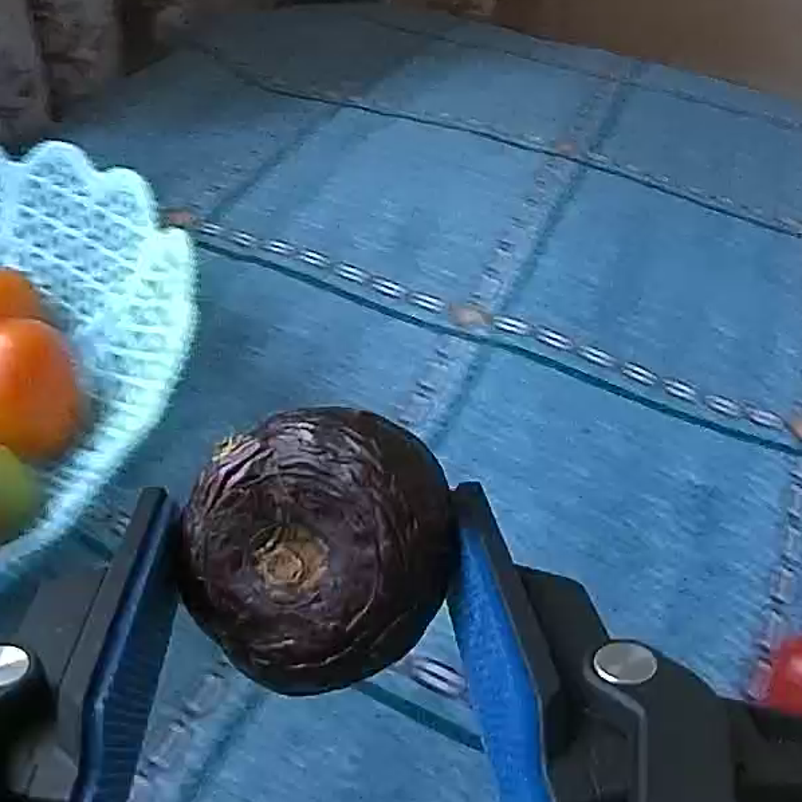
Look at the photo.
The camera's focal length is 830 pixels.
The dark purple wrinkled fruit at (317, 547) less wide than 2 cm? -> nope
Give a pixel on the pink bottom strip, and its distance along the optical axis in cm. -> I can't see the pink bottom strip here.
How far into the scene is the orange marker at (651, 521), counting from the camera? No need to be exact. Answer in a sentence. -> I don't see an orange marker.
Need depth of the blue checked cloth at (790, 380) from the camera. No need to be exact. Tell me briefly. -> Roughly 26 cm.
